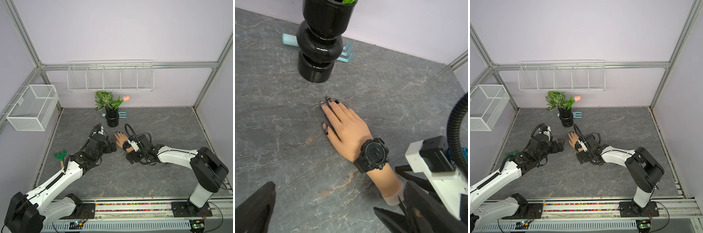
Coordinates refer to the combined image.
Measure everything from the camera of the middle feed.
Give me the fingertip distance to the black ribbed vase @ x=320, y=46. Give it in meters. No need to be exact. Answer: Looks like 0.25 meters.
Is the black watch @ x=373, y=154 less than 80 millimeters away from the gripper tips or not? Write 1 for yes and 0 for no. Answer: 0
